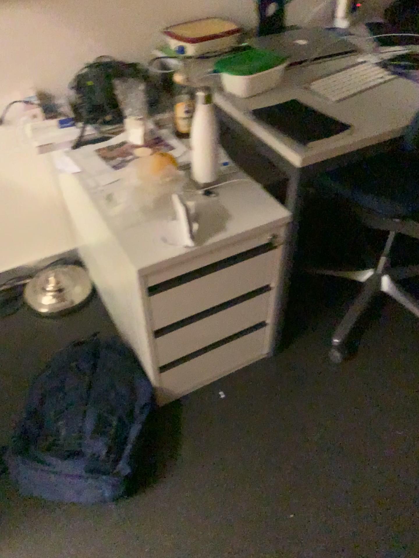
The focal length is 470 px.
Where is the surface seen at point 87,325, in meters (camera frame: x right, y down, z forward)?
(-0.45, 0.19, 1.73)

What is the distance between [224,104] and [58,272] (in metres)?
1.00

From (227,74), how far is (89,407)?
103 centimetres

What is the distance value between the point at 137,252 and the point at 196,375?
531 mm

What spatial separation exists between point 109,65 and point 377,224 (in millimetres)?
1057

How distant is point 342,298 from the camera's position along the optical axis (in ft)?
5.89

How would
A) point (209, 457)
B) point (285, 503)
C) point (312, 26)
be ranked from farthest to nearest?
1. point (312, 26)
2. point (209, 457)
3. point (285, 503)

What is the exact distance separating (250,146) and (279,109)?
2.53 ft

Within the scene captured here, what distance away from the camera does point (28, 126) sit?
1.47 m

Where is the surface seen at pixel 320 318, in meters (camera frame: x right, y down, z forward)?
(0.42, 0.17, 1.73)

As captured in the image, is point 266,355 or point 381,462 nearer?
point 381,462

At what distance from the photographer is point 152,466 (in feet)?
4.36

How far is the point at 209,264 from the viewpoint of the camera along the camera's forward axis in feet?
3.78

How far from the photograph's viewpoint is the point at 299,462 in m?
1.33

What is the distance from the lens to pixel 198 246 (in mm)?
1093

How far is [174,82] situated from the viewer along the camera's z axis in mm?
1527

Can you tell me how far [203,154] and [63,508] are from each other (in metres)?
1.02

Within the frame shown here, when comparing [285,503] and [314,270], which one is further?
[314,270]

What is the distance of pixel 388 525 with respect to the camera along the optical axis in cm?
121

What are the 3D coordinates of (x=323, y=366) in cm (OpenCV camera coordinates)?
(39, 31, 157)

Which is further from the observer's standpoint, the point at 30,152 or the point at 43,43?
the point at 30,152

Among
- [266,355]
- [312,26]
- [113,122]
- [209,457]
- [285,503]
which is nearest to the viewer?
[285,503]

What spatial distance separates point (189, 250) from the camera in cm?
108
